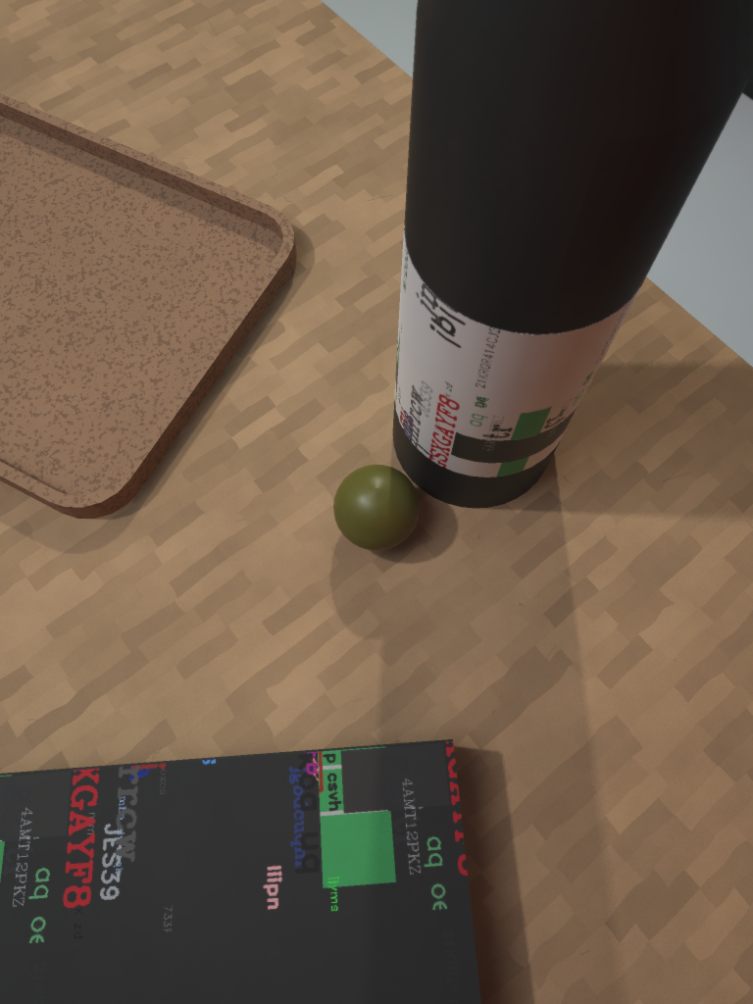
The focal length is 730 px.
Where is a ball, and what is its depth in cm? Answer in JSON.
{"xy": [376, 507], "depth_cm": 34.1}
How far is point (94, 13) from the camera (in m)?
0.532
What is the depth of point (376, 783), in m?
0.301
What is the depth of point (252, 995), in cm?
27.3
